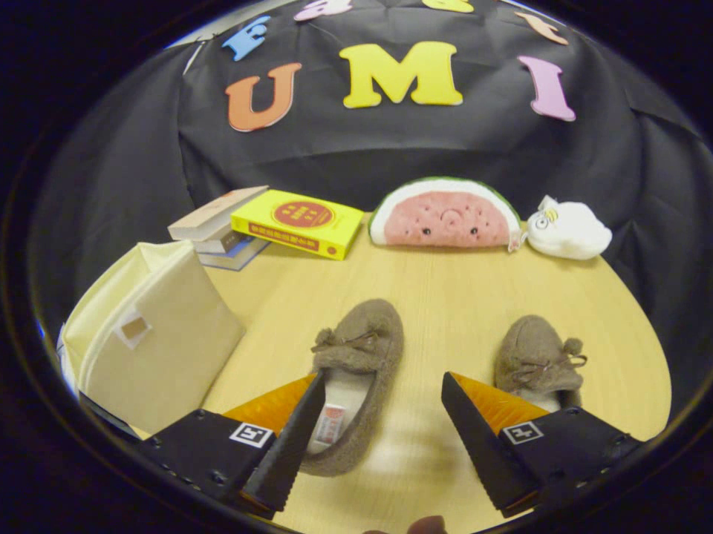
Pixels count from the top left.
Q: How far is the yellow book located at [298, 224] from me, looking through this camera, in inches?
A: Close to 18.6 in.
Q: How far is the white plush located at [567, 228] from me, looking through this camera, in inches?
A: Close to 12.8 in.
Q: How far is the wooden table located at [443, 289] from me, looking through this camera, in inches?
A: Close to 13.9 in.
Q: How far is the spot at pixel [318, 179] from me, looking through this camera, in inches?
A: Close to 29.2 in.
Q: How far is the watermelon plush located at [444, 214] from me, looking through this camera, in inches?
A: Close to 16.2 in.
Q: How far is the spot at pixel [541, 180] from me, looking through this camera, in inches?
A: Close to 21.1 in.
